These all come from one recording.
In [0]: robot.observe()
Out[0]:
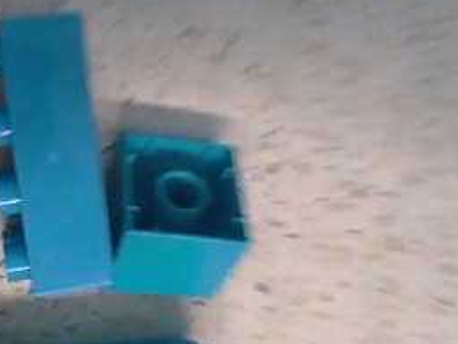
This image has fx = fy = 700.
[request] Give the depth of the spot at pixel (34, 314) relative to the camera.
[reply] The spot at pixel (34, 314) is at a depth of 187 mm.
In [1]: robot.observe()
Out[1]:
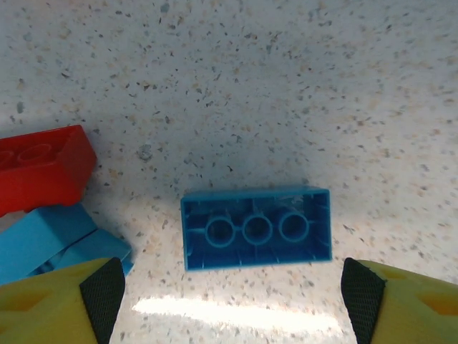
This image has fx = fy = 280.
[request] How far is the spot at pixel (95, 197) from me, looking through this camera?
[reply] From where the picture was taken, the spot at pixel (95, 197) is about 138 mm away.
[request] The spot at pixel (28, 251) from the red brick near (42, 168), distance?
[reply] The segment joining the spot at pixel (28, 251) and the red brick near (42, 168) has a length of 33 mm.
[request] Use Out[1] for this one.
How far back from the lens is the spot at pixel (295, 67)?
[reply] From the lens, the spot at pixel (295, 67) is about 139 mm away.
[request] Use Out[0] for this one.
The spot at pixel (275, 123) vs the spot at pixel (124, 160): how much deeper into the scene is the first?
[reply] With the spot at pixel (124, 160) set to zero depth, the spot at pixel (275, 123) sits at 30 mm.
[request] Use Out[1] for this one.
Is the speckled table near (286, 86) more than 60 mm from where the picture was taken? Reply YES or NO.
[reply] YES.
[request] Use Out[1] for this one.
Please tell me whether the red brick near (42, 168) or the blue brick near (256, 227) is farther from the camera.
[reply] Of the red brick near (42, 168) and the blue brick near (256, 227), the more distant from the viewpoint is the blue brick.
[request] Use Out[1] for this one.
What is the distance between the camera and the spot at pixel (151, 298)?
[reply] The camera sees the spot at pixel (151, 298) at a depth of 141 mm.
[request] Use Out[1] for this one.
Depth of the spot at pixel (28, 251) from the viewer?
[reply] Looking through the camera, the spot at pixel (28, 251) is about 107 mm away.
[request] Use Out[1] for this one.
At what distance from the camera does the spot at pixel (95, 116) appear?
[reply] The camera is separated from the spot at pixel (95, 116) by 136 mm.
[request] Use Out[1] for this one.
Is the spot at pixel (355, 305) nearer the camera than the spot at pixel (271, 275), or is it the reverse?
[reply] Of the spot at pixel (355, 305) and the spot at pixel (271, 275), the shallower in depth is the spot at pixel (355, 305).
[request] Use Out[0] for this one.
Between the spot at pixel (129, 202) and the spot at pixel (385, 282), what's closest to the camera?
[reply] Comparing the spot at pixel (129, 202) with the spot at pixel (385, 282), the nearer to the camera is the spot at pixel (129, 202).
